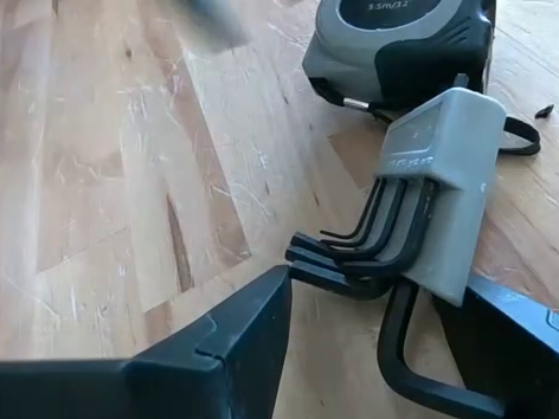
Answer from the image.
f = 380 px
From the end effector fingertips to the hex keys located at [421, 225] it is 0.03 metres.
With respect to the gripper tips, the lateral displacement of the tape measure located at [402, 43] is 0.01 metres to the right.
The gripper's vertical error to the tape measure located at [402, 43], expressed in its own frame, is 0.06 metres up.
